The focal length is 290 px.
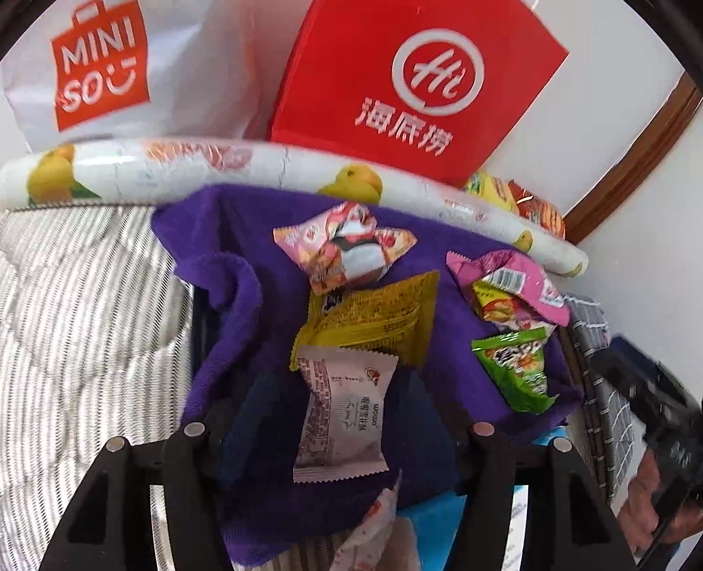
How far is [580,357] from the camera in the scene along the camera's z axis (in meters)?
0.292

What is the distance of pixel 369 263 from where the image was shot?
15.6 centimetres

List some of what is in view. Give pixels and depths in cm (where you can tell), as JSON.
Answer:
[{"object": "pink cartoon packet", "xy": [344, 251], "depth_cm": 14.8}, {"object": "purple towel", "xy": [231, 310], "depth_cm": 14.3}, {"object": "yellow packet", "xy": [381, 320], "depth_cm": 14.8}, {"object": "white MINISO bag", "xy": [105, 68]}, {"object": "pale pink packet", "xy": [344, 418], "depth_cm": 13.2}]

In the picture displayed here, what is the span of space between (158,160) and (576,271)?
25.14 inches

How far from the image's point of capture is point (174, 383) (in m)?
0.130

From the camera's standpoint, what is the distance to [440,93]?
0.201 meters

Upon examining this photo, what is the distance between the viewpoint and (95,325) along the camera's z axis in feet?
0.399

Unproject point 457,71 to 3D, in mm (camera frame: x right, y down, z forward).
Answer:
(92, -182, 182)

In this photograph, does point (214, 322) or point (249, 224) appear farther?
point (249, 224)

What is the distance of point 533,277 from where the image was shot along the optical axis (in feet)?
0.685

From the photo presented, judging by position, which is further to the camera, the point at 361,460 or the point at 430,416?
the point at 361,460

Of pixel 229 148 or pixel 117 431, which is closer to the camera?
pixel 117 431

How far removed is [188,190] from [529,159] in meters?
0.524

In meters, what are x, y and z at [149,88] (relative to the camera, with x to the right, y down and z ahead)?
(-0.133, -0.137, 0.123)

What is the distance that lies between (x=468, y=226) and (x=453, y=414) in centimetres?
23.5

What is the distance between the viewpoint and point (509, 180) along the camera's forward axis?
454 mm

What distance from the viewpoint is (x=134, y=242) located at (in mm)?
162

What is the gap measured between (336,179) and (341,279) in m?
0.096
